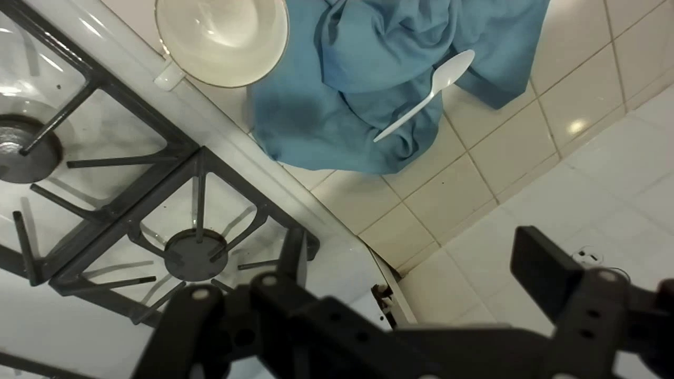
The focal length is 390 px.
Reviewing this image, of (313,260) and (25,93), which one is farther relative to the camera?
(313,260)

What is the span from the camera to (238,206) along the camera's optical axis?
50.7 cm

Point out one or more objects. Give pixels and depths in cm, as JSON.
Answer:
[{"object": "white spoon", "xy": [441, 82], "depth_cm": 41.1}, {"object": "blue cloth", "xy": [385, 63], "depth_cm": 35.9}]

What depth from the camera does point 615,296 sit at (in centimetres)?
10.4

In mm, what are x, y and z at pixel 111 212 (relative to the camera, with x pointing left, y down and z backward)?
(260, 23, -440)

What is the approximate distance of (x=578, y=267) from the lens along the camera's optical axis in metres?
0.127

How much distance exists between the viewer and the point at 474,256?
23.04 inches

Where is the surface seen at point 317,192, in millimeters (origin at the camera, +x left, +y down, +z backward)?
(29, 0, -502)

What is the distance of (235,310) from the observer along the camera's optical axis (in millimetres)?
111

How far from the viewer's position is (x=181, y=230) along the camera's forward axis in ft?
1.655

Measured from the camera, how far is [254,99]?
37.3 cm

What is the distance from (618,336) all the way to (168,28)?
28.3 centimetres

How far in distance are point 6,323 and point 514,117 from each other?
70.9cm

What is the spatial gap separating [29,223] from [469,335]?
1.668 ft

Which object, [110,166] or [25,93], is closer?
[25,93]

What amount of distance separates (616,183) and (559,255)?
0.504 meters

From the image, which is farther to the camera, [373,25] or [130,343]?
[130,343]

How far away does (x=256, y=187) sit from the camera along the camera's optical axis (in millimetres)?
483
